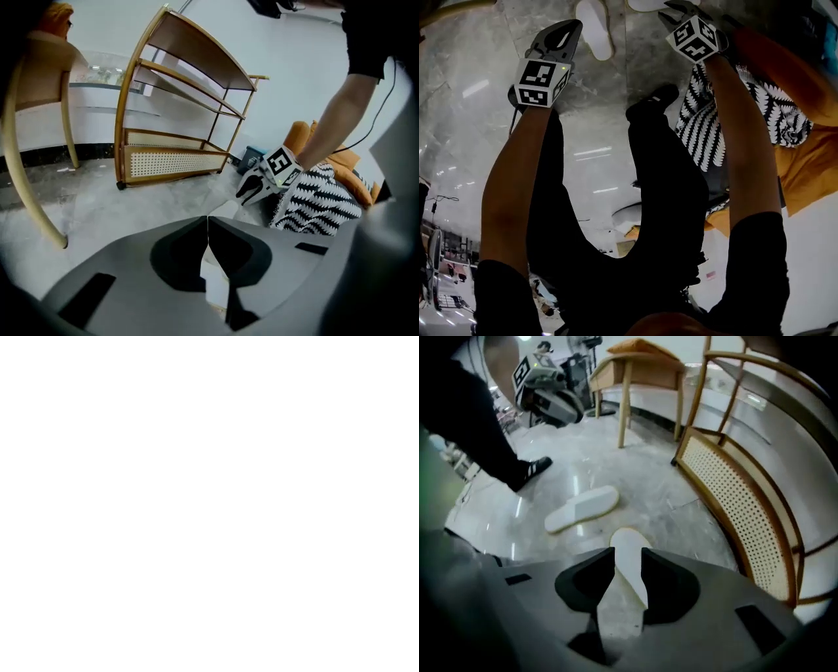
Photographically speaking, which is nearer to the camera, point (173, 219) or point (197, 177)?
point (173, 219)

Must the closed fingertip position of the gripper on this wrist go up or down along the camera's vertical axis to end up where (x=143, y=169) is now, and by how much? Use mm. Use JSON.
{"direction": "up", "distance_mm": 46}

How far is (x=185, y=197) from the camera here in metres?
0.443

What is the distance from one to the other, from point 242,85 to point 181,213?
819 millimetres

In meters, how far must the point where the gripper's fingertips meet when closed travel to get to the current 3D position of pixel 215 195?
0.448

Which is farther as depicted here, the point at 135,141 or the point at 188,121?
the point at 188,121

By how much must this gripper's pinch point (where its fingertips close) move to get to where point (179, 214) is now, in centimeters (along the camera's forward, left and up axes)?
(24.1, 11.6, -12.5)

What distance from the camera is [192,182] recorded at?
0.573m

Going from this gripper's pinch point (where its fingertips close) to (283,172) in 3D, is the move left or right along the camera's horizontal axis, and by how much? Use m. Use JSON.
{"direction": "right", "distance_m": 0.159}

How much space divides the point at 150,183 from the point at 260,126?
3.986 feet

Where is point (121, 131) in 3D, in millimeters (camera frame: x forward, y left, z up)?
(245, 277, 119)

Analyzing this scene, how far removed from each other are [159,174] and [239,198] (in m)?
0.489

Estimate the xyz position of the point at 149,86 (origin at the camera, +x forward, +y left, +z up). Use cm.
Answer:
(39.1, 31.2, 43.7)

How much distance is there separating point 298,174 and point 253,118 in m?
1.126

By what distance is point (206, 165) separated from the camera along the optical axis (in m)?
0.606

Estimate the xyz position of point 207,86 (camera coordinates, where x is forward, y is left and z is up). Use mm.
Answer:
(634, 0, 623)

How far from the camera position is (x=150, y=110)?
1.555 ft

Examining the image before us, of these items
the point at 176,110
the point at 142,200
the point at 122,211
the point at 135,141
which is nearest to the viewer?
the point at 122,211

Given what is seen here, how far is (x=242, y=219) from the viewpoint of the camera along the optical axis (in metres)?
0.439

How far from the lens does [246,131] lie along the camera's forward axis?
114.2 cm

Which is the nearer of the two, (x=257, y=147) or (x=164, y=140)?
(x=164, y=140)

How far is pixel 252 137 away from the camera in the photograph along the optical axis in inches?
43.58

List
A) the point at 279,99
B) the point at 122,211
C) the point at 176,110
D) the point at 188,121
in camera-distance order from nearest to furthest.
1. the point at 122,211
2. the point at 176,110
3. the point at 188,121
4. the point at 279,99

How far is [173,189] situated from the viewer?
45.9 cm

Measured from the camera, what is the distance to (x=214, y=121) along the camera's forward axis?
2.614 feet

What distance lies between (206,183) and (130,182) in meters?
0.425

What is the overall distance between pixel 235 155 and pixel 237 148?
0.099m
